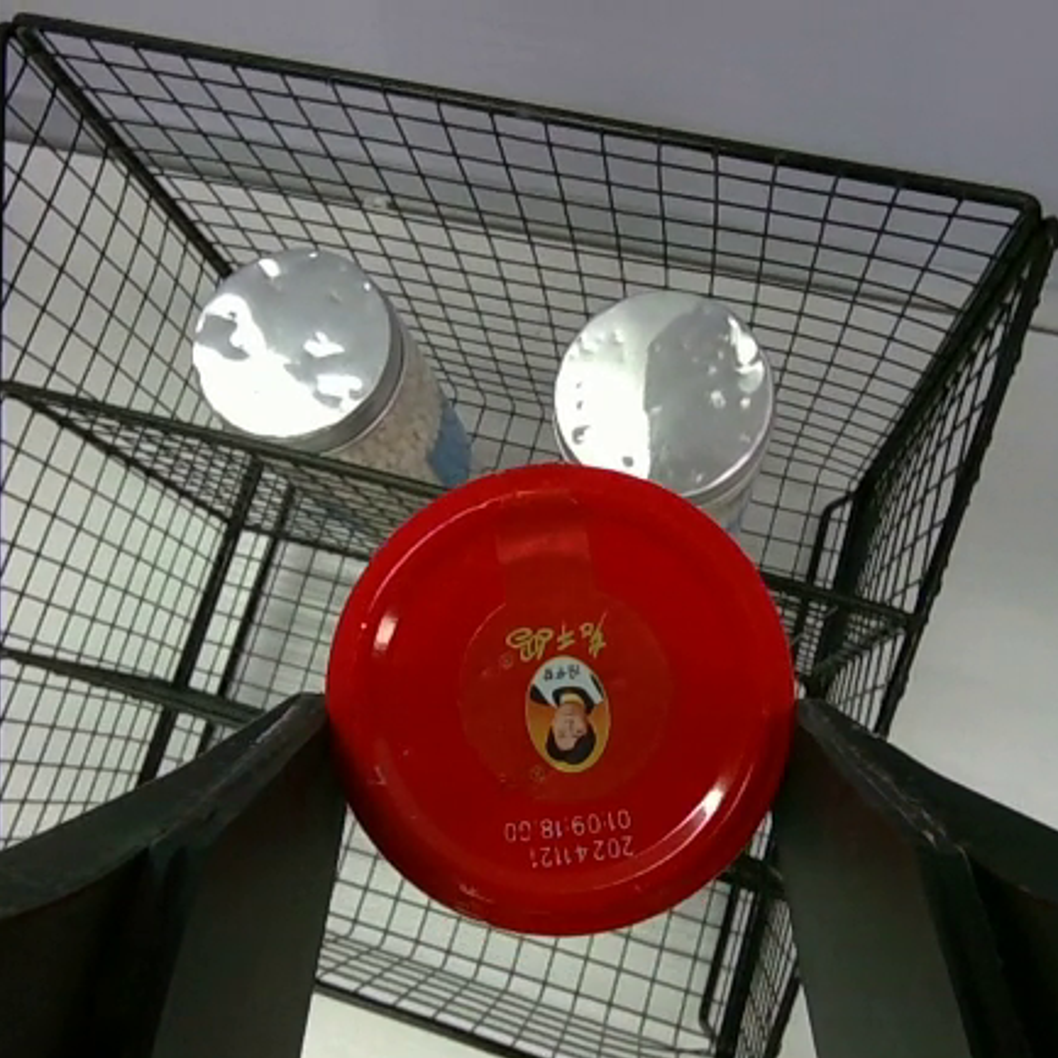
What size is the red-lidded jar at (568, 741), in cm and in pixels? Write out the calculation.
True size ≈ 6.3 cm
Endpoints: (521, 469), (602, 929)
Apparent size = √((602 - 521)² + (929 - 469)²) = 467 px
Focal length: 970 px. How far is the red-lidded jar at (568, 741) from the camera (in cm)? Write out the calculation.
Distance = focal length × true size / apparent size = 970 × 6.3 / 467 = 13.1 cm
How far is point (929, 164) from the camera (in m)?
0.38
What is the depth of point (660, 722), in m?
0.13
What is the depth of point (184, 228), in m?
0.33
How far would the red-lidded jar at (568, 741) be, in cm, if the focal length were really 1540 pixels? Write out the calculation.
Distance = focal length × true size / apparent size = 1540 × 6.3 / 467 = 20.8 cm
